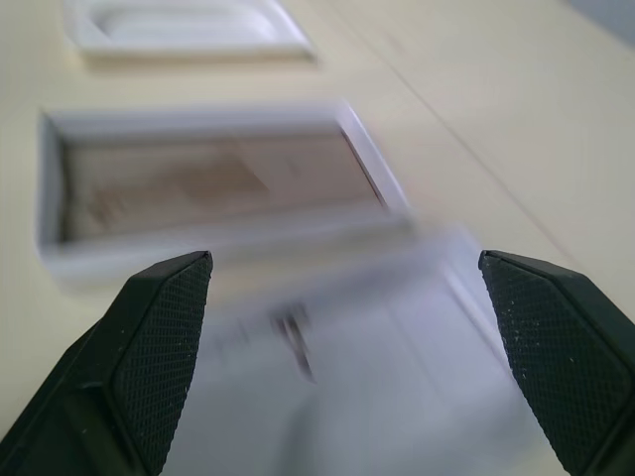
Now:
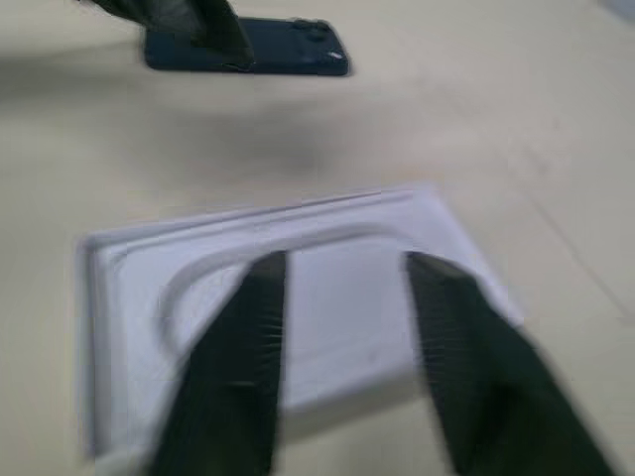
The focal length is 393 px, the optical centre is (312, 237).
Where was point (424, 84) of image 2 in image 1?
out of view
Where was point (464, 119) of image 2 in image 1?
[333, 17]
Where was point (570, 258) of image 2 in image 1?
[404, 103]
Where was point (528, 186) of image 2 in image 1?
[379, 61]
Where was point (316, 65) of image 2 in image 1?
out of view
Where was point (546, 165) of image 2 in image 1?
[396, 48]
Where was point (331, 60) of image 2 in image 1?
out of view
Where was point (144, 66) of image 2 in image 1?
out of view
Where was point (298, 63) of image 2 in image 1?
out of view
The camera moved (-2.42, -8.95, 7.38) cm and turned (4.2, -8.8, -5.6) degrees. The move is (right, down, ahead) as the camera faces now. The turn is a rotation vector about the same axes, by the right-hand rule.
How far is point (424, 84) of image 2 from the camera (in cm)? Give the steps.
Match in image 1: out of view, so can't triangulate
Depth ≈ 35.4 cm
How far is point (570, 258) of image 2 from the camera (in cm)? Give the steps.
Match in image 1: (404, 103)
Lens distortion: small
Without the rotation = (404, 103) rotated by (-4.2, 8.8, 5.6) degrees = (480, 141)
Disparity in y = 141 - 258 = -117 px
Pixels from centre = 141 - 237 = -96 px
Depth = (focal length * move down - pixels from centre * move ahead) / disparity = (393 * (-8.95) - (-96) * 7.38) / (-117) = (-3517.35 - (-708.48)) / (-117) = -2808.87 / (-117) = 24.0 cm
